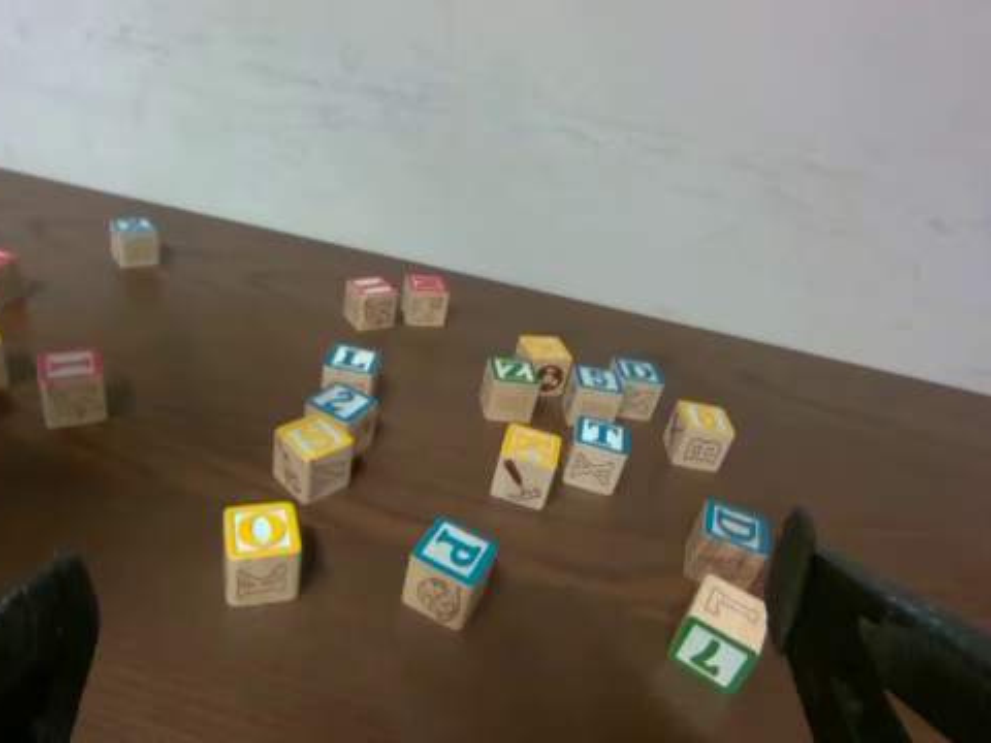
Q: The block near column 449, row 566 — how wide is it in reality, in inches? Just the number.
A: 1.3
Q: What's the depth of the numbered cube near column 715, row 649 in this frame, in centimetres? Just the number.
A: 28.2
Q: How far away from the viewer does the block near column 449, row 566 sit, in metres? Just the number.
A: 0.278
